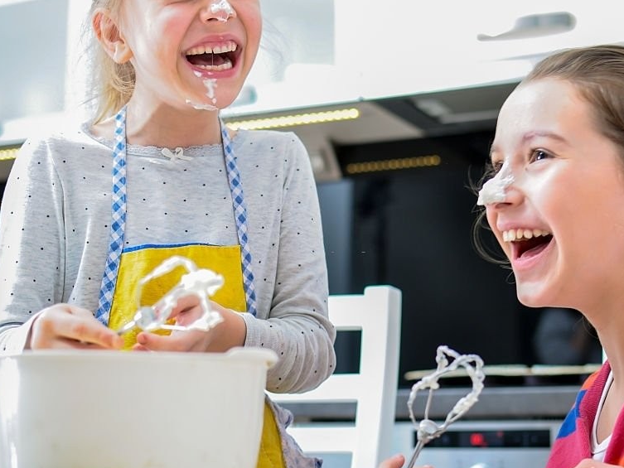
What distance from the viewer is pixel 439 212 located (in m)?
2.59

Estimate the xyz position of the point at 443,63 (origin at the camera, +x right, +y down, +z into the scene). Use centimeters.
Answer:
(28, -36, 212)

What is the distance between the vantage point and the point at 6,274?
101 centimetres

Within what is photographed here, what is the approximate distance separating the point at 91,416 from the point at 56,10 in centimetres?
215

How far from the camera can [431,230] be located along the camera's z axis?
8.51 ft

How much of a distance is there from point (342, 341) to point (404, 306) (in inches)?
7.3

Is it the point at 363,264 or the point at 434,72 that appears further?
the point at 363,264

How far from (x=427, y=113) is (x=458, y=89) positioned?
0.77 feet

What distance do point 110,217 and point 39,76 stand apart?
1594 millimetres

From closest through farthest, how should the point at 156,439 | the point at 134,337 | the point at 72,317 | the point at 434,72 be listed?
the point at 156,439, the point at 72,317, the point at 134,337, the point at 434,72

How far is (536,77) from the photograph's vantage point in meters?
1.11

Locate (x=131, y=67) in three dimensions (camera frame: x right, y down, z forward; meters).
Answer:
(-0.23, -0.21, 1.29)

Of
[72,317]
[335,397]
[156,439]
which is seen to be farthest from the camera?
[335,397]

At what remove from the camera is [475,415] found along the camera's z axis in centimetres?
202

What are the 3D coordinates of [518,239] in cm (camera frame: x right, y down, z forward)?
(21, 1, 105)

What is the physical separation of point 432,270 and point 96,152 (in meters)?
1.56

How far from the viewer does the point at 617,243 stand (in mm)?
1020

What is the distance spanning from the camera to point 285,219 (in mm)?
1157

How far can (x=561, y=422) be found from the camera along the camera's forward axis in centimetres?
196

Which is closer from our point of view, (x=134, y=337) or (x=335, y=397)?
(x=134, y=337)

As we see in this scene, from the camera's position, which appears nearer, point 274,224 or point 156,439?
point 156,439

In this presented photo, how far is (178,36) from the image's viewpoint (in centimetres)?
108

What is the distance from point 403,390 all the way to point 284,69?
75cm
